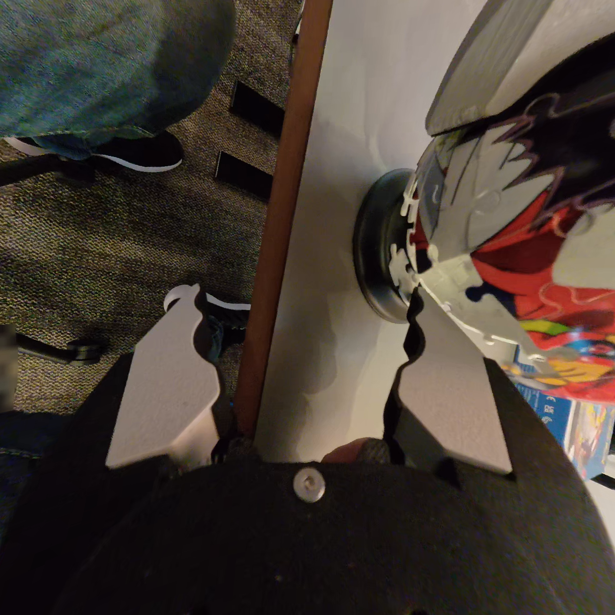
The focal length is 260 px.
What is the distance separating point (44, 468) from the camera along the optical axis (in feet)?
0.18

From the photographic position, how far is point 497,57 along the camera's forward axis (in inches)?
2.41

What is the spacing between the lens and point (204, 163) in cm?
70.9

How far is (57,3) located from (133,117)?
0.257 feet

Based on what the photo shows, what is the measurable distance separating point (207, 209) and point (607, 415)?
0.86 meters

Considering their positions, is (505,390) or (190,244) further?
(190,244)

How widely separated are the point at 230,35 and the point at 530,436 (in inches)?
12.64

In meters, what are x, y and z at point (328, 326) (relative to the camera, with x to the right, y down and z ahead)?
(0.011, 0.010, 0.132)

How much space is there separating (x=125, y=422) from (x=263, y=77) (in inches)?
39.69

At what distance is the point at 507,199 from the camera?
67 mm

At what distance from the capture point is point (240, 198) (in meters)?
0.77

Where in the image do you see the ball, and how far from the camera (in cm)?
(532, 249), 6.4 cm

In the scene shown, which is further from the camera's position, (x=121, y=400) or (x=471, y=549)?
(x=121, y=400)

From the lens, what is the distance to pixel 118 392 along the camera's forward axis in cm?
7.2

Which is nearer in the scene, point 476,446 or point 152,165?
point 476,446

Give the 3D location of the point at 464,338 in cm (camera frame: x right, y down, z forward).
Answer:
(5.6, 1.1, 9.3)

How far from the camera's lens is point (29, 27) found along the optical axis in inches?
5.13

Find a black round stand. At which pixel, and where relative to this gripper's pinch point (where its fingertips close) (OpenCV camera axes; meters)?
(376, 246), offset (0.034, -0.016, -0.022)

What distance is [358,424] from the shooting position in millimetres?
152

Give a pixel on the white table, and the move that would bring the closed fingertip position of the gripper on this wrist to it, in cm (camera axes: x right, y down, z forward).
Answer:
(332, 349), offset (1.3, 3.7, -1.7)
